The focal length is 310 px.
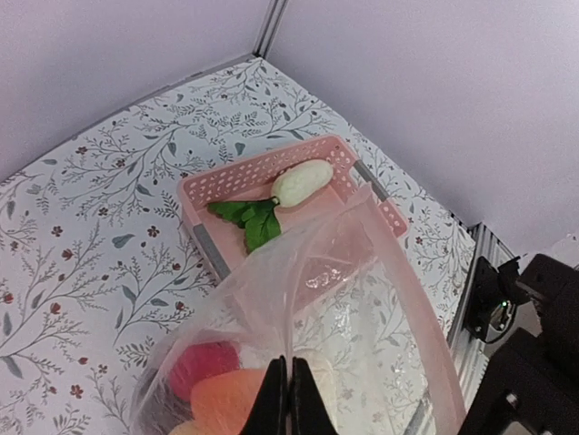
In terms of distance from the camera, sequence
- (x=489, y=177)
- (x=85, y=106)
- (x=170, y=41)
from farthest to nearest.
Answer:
(x=489, y=177)
(x=170, y=41)
(x=85, y=106)

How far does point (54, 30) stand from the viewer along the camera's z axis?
0.901ft

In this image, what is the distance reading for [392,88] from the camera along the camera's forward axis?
24.90 inches

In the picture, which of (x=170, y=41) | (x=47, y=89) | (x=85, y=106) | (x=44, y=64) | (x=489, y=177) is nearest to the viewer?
(x=44, y=64)

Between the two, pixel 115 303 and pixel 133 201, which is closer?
pixel 115 303

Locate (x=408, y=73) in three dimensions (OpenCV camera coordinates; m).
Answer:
(0.259, -0.312, 0.590)

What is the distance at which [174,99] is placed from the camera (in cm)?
53.7

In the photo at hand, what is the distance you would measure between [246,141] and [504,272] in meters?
0.538

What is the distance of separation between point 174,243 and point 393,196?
432 mm

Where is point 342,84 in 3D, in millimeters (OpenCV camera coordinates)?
(128, -322, 697)

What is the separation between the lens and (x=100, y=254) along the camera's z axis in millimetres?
356

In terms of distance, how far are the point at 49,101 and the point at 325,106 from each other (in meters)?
0.570

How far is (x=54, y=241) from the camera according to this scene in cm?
33.6

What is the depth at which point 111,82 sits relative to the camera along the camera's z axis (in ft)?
1.427

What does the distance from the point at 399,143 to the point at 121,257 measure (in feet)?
2.087

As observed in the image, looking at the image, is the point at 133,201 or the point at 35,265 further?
the point at 133,201

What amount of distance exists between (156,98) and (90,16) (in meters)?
0.225

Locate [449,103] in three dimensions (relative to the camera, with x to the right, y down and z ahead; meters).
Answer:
(0.344, -0.244, 0.575)

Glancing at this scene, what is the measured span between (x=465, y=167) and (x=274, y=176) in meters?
0.457

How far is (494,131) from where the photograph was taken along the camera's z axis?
21.50 inches

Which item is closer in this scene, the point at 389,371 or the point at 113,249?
the point at 113,249

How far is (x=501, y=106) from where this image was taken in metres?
0.508

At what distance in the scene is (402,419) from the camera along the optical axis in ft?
1.217
